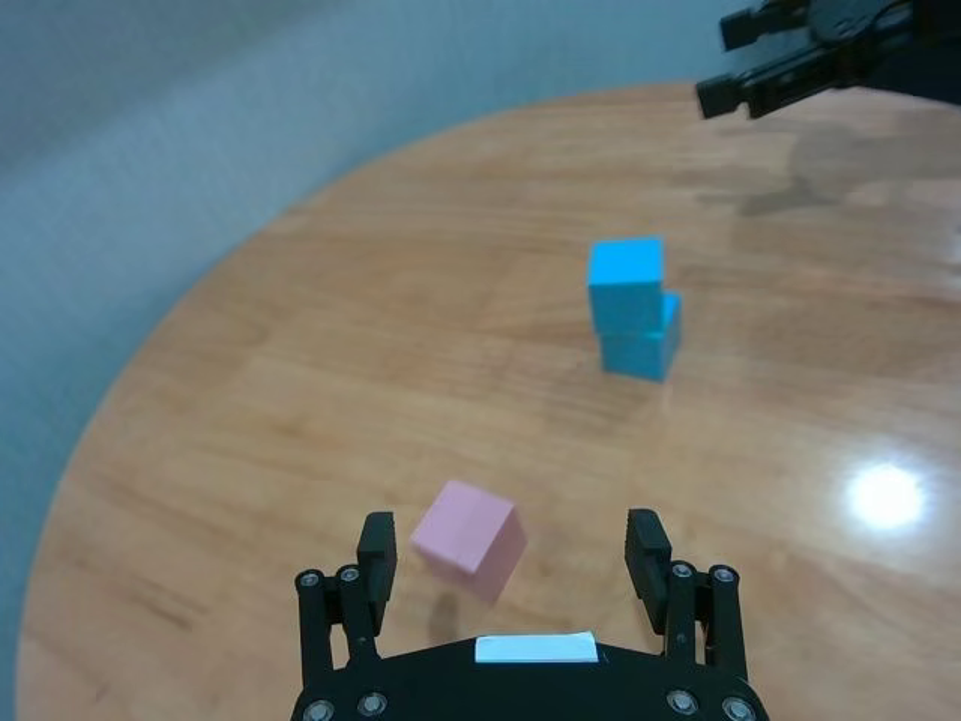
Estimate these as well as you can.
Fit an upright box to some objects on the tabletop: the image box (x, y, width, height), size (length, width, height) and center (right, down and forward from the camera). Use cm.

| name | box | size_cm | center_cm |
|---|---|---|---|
| pink cube | [411, 481, 115, 121] | [3.3, 3.0, 3.1] | [-0.3, 7.2, 22.5] |

